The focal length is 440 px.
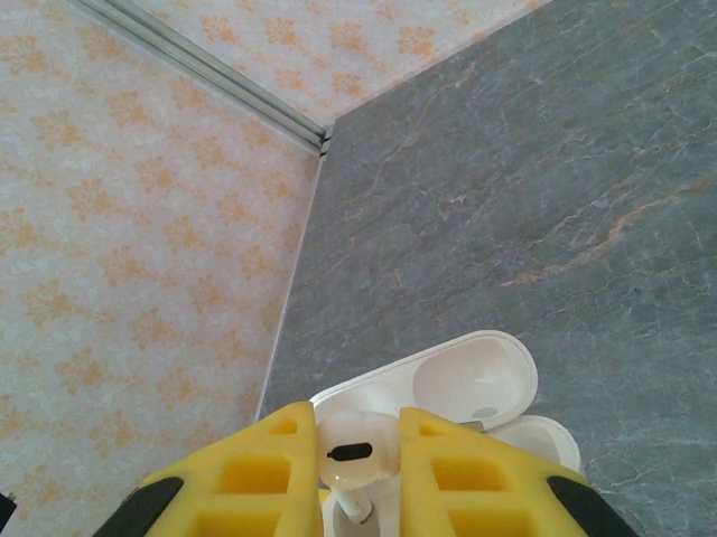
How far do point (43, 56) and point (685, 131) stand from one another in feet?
2.33

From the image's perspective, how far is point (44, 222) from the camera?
1.784 ft

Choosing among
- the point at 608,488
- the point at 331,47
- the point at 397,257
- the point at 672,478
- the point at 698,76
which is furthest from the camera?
the point at 331,47

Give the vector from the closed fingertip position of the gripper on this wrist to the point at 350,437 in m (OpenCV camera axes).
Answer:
(-0.003, -0.002, -0.010)

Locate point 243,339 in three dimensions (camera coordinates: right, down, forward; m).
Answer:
(-0.192, 0.120, 0.702)

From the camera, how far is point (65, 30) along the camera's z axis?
1.890ft

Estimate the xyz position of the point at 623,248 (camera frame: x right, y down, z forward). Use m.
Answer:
(0.191, -0.012, 0.320)

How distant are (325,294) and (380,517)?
0.49 m

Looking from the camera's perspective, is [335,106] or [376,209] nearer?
[376,209]

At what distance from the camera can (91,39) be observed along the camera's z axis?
0.59m

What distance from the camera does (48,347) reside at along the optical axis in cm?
53.6

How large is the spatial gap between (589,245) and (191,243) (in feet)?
1.78

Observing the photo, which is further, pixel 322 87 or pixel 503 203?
pixel 322 87

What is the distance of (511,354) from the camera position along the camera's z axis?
0.365 ft

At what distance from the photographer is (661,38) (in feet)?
1.16

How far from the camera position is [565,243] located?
35.5 cm

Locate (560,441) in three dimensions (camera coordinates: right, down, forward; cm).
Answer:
(4.5, 4.1, 10.0)

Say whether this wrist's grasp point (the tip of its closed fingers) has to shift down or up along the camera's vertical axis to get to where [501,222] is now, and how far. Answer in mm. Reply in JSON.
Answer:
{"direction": "up", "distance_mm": 75}

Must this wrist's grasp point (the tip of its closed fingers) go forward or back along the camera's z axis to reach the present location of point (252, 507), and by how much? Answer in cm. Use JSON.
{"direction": "back", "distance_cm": 3.6}

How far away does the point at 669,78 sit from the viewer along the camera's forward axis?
336 mm

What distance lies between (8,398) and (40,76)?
1.314 feet

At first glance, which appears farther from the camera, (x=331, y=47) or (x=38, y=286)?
(x=331, y=47)

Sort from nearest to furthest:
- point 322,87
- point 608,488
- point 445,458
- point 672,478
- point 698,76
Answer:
1. point 445,458
2. point 672,478
3. point 608,488
4. point 698,76
5. point 322,87

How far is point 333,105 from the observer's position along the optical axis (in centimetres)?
73.2

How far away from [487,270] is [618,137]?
0.497 feet

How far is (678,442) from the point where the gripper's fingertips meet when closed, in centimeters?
25.9

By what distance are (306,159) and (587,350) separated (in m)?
0.62
